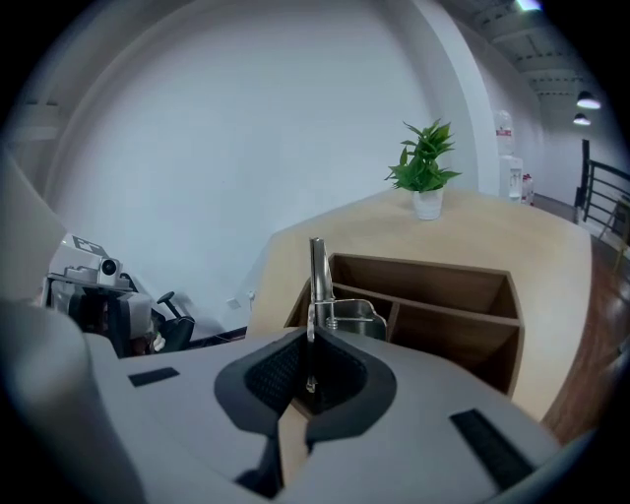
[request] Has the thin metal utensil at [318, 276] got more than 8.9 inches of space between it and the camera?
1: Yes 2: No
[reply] 2: No
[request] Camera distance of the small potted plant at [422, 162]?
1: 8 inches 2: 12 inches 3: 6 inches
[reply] 2: 12 inches
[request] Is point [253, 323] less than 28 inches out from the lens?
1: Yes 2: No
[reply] 1: Yes
